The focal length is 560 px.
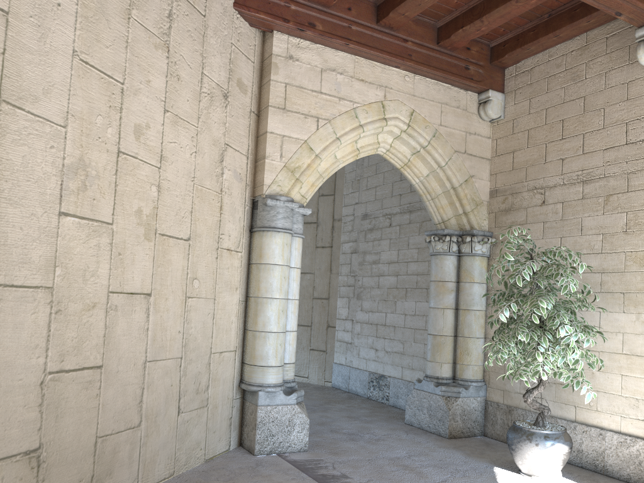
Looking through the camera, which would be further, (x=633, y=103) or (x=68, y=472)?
(x=633, y=103)

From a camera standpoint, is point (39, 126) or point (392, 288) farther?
point (392, 288)

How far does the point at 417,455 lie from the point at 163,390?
1.92 m

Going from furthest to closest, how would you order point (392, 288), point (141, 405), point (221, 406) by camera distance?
1. point (392, 288)
2. point (221, 406)
3. point (141, 405)

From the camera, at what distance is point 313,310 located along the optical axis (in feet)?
23.7

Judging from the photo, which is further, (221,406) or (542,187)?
(542,187)

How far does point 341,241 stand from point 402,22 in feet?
10.8

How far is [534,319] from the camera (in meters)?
3.34

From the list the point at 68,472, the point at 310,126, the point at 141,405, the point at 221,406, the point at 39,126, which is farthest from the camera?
the point at 310,126

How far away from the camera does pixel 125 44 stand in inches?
106

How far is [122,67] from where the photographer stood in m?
2.67

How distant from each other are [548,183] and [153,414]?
3325 mm

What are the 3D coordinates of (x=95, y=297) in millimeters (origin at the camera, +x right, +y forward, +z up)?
(-1038, 2558, -136)

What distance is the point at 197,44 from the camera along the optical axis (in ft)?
10.7

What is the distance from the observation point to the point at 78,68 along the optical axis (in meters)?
2.41

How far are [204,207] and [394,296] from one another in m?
3.07

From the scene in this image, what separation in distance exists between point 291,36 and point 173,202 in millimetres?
1687

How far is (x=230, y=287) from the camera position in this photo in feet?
12.3

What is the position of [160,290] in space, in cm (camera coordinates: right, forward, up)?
(-87, 302, -13)

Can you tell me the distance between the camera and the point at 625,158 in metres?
3.80

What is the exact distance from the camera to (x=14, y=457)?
217 centimetres

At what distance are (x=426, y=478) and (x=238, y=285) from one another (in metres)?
1.75

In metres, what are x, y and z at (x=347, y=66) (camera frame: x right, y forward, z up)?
(0.19, 4.21, 1.52)
